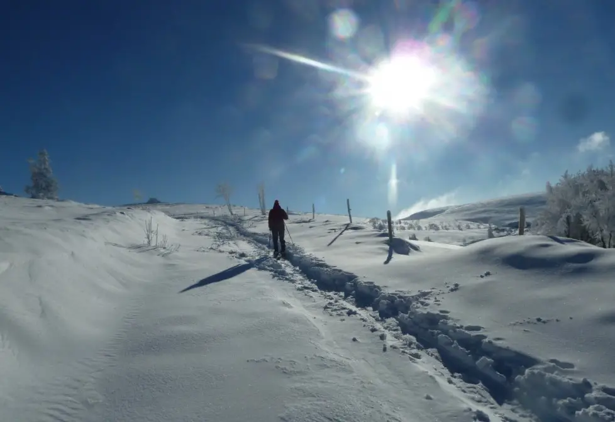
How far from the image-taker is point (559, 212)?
14383 millimetres

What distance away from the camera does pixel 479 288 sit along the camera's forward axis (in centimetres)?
590

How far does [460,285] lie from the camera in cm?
627

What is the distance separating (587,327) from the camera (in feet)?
13.0

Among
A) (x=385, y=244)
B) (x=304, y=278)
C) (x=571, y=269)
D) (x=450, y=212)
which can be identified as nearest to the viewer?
(x=571, y=269)

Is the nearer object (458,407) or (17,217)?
(458,407)

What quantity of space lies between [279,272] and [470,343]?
5.83 metres

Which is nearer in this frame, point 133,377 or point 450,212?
point 133,377

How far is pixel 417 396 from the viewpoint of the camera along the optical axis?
10.7ft

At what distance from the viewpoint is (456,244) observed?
19094 mm

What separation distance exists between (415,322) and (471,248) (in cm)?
396

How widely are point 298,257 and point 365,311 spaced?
5.85 m

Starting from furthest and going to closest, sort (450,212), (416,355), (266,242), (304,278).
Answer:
(450,212), (266,242), (304,278), (416,355)

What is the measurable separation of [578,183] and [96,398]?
18.2m

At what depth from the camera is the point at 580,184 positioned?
46.4ft

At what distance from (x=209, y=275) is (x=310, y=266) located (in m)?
2.97

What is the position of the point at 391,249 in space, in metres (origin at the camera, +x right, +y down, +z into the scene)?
(2.96, 1.37, 11.18)

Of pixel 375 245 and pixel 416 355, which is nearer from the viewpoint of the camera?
pixel 416 355

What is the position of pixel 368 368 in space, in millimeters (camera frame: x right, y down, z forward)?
(722, 1878, 3773)

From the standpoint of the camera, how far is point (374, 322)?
5.26 m

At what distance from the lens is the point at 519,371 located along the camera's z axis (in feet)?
11.7

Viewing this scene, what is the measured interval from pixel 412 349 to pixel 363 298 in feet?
7.49

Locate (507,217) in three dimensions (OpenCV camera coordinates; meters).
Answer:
(34.98, 1.21, 55.56)
